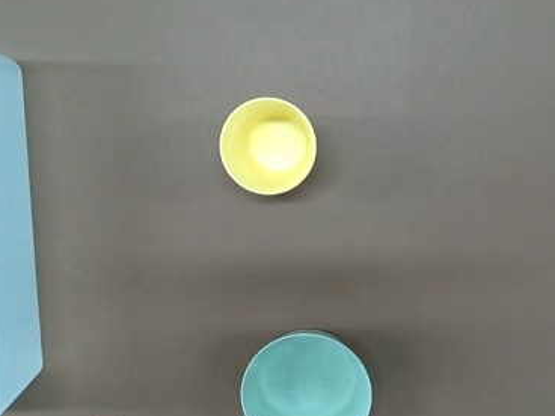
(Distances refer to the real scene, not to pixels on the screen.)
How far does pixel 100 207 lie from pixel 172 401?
208 mm

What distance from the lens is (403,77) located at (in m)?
0.53

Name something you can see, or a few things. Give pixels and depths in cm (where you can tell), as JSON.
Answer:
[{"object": "clear plastic bin", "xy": [11, 225]}, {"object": "cup", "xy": [269, 146], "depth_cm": 54.0}, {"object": "bowl", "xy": [306, 392], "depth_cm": 57.9}]

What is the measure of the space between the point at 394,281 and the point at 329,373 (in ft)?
0.37

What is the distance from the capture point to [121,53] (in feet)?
1.80

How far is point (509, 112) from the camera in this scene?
1.715 feet

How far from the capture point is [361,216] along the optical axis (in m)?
0.55

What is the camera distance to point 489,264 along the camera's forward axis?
0.55 metres

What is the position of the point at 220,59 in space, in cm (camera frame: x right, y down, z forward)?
(-5.0, -13.5, 54.1)

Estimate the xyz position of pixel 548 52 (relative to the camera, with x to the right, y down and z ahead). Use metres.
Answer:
(0.246, -0.142, 0.511)

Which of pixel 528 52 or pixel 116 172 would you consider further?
pixel 116 172

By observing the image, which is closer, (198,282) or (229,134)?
(229,134)

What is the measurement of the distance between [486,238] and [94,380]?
16.29 inches

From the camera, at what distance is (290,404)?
58.0 cm

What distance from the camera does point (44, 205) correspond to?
1.903ft

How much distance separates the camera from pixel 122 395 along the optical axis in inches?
23.79

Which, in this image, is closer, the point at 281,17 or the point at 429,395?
the point at 281,17

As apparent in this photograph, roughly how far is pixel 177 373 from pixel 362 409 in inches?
7.43
